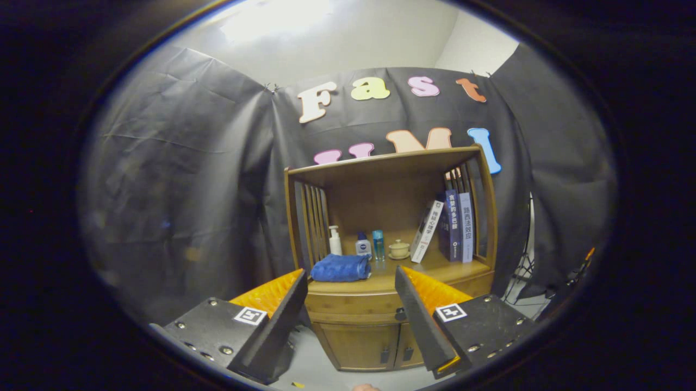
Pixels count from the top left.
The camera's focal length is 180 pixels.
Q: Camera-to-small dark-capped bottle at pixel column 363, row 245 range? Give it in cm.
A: about 72 centimeters
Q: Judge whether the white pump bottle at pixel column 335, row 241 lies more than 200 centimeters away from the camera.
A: nope
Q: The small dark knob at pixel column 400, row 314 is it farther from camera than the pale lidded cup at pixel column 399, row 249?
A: nope
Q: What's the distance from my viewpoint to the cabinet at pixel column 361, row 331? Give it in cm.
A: about 39 centimeters
